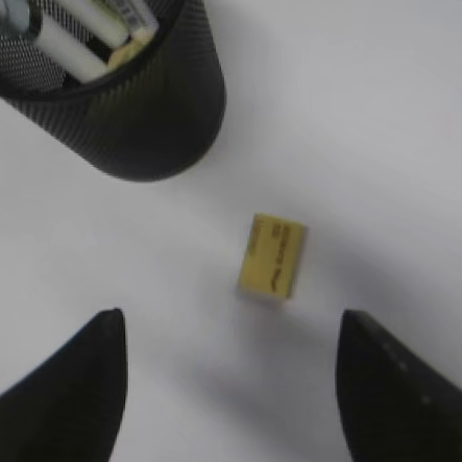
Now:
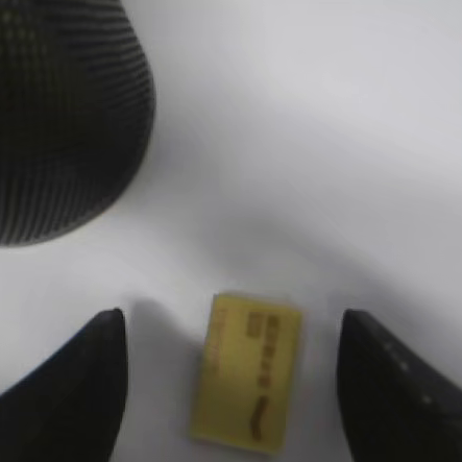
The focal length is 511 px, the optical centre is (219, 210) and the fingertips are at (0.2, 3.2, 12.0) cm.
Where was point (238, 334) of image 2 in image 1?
[267, 234]
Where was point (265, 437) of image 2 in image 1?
[278, 290]
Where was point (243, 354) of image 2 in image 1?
[269, 245]
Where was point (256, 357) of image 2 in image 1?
[276, 247]
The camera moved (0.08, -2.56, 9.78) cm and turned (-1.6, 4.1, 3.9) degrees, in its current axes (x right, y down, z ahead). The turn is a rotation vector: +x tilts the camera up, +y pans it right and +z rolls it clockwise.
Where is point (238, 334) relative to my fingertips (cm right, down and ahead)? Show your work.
In image 1: (267, 234)
Lens distortion: small
With the camera's turn undone = (267, 234) rotated by (1.6, -4.1, -3.9) degrees = (231, 218)
Parallax in y = 218 - 334 = -116 px
Pixels from centre = 218 - 210 = 8 px
Depth = (focal length * move down - pixels from centre * move ahead) / parallax = (511 * (-2.56) - 8 * 9.78) / (-116) = (-1308.16 - 78.24) / (-116) = -1386.4 / (-116) = 12.0 cm
Right of the camera = (x - centre x) * depth / focal length = (238 - 219) * 12.0 / 511 = 0.4 cm
Down from the camera = (y - centre y) * depth / focal length = (334 - 210) * 12.0 / 511 = 2.9 cm
Offset = (right, down, depth) - fingertips = (0.4, 2.9, 12.0) - (0.2, 3.2, 12.0) = (0.2, -0.3, 0.0) cm
Would closing now pinch that exact spot? yes
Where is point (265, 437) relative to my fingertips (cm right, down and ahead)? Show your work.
In image 1: (278, 290)
Lens distortion: small
With the camera's turn undone = (278, 290) rotated by (1.6, -4.1, -3.9) degrees = (246, 272)
Parallax in y = 272 - 437 = -165 px
Pixels from centre = 272 - 210 = 62 px
Depth = (focal length * move down - pixels from centre * move ahead) / parallax = (511 * (-2.56) - 62 * 9.78) / (-165) = (-1308.16 - 606.36) / (-165) = -1914.52 / (-165) = 11.6 cm
Right of the camera = (x - centre x) * depth / focal length = (265 - 219) * 11.6 / 511 = 1.0 cm
Down from the camera = (y - centre y) * depth / focal length = (437 - 210) * 11.6 / 511 = 5.2 cm
Offset = (right, down, depth) - fingertips = (1.0, 5.2, 11.6) - (0.2, 3.2, 12.0) = (0.8, 2.0, -0.4) cm
Would closing now pinch that exact spot? maybe
